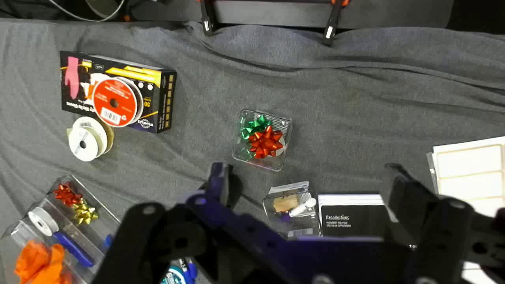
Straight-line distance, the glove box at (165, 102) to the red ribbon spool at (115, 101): 4 in.
